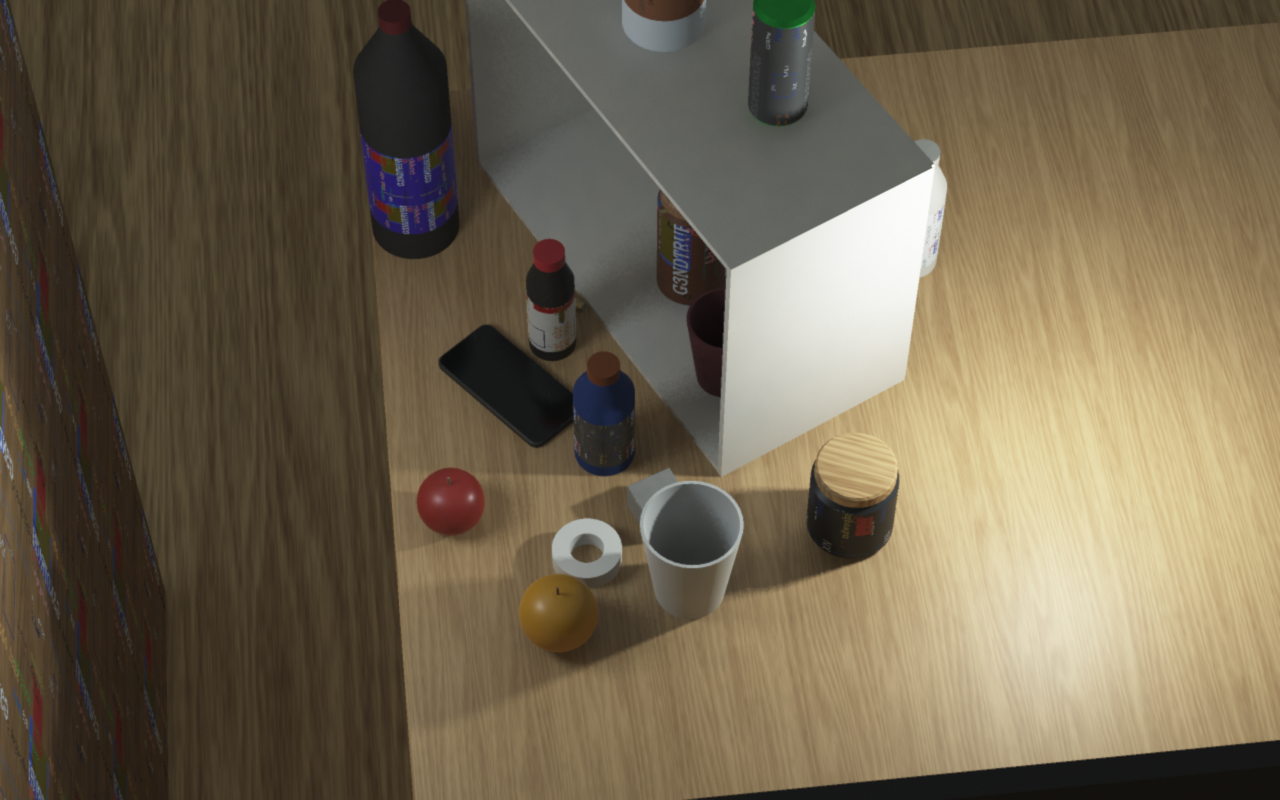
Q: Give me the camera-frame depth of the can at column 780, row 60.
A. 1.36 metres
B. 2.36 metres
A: B
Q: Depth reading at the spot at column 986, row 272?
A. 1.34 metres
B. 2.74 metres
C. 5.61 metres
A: B
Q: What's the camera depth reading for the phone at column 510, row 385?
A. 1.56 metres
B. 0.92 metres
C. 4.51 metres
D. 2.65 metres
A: D
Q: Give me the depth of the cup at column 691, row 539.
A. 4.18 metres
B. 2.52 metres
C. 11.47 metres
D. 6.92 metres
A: B
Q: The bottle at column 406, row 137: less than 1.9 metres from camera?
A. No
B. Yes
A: A
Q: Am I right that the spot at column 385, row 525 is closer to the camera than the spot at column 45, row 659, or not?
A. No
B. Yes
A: A
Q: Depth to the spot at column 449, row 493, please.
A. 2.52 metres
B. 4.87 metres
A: A
